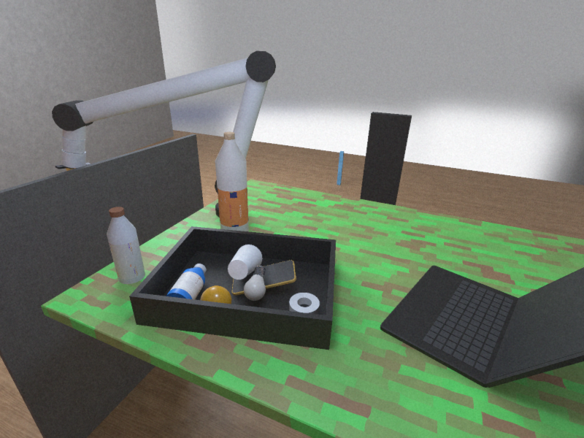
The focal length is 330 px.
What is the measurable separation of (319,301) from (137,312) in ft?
1.268

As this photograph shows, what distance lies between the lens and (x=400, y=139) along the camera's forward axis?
7.016 feet

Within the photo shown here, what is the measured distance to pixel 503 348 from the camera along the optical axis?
0.626 metres

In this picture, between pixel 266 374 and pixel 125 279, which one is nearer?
pixel 266 374

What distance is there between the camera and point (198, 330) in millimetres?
667

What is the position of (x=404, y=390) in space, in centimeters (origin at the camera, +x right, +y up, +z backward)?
(19.4, -29.4, -56.7)

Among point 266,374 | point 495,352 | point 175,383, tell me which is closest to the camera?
point 266,374

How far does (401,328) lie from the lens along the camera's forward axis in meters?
0.678

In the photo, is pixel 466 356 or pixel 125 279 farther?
pixel 125 279

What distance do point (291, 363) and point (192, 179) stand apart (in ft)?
3.799

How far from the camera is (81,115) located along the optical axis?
100.1 cm

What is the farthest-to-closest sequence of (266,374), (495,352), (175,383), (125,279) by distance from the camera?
(175,383) > (125,279) > (495,352) > (266,374)

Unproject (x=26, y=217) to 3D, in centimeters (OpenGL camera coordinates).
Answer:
(-75.1, 0.3, -93.3)

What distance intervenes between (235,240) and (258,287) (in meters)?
0.226

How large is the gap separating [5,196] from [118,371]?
33.90 inches

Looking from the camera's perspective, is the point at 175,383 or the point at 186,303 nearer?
the point at 186,303

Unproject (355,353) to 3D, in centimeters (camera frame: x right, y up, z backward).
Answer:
(12.3, -25.9, -63.3)

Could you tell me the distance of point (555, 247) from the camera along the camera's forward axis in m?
1.016

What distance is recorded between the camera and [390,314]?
713 mm

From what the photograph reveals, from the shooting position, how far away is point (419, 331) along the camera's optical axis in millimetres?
674

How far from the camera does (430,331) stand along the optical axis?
67.1cm

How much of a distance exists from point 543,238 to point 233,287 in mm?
997

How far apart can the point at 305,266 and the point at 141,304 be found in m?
0.407
